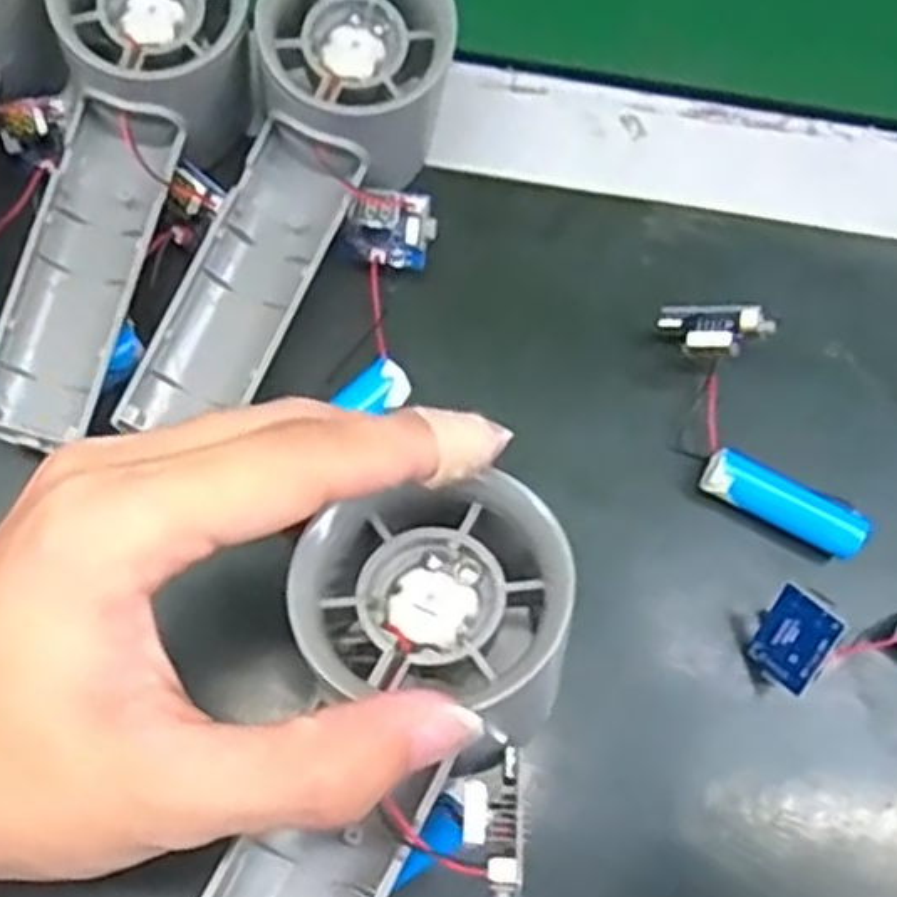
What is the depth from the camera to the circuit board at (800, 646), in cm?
30.4
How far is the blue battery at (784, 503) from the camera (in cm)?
32.4
